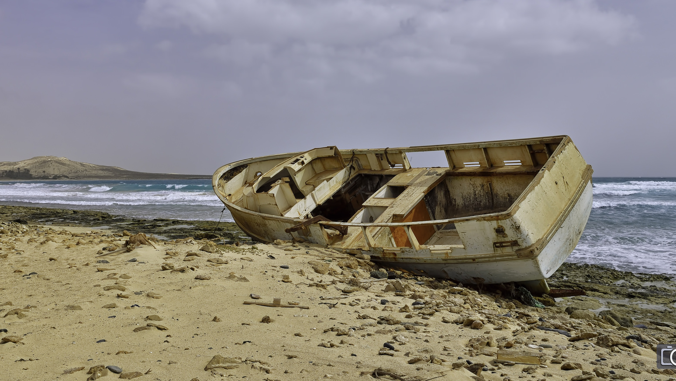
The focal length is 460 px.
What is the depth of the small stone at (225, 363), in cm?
313.7
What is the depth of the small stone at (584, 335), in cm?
416.8
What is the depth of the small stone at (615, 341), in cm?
403.5
